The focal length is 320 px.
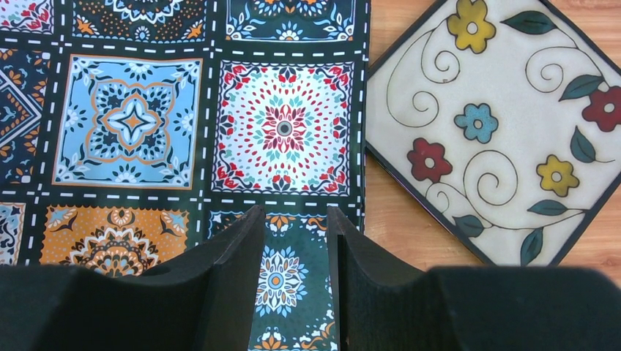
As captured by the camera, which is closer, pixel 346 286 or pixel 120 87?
pixel 346 286

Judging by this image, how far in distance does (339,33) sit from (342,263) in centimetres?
20.2

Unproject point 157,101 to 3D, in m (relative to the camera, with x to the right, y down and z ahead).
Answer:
(-0.116, -0.056, 0.244)

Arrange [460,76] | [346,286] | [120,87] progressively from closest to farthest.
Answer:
1. [346,286]
2. [120,87]
3. [460,76]

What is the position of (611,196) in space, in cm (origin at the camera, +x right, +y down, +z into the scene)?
(26.8, 2.0, 27.6)

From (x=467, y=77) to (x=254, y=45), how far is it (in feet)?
0.590

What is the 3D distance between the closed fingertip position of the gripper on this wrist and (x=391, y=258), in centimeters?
6.9

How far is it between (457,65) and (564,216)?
0.495ft

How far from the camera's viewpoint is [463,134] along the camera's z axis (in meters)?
0.259

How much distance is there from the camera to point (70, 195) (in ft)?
0.755

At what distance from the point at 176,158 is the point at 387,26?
0.689 ft

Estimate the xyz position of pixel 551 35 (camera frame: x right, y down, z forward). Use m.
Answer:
(0.213, -0.121, 0.271)

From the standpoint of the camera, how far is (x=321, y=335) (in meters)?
0.232

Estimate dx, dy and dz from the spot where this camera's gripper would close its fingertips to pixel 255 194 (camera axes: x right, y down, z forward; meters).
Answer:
(-0.034, -0.003, 0.092)

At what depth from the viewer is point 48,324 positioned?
0.101 ft

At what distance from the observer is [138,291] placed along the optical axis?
4.3 cm

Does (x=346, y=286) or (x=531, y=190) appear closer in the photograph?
(x=346, y=286)

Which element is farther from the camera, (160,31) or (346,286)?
(160,31)

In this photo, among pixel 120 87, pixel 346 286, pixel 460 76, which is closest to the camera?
pixel 346 286

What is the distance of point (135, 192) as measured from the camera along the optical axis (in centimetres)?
23.5

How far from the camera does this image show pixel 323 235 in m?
0.236

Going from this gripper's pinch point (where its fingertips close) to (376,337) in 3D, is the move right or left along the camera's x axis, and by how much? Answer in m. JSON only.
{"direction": "right", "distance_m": 0.018}

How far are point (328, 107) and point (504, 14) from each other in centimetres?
18.5

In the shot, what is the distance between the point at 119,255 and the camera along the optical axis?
0.228 metres

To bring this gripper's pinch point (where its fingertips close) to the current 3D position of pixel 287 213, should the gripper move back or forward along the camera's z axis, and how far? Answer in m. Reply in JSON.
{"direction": "forward", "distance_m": 0.091}

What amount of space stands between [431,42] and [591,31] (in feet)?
0.553

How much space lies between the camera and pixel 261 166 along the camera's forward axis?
244 mm
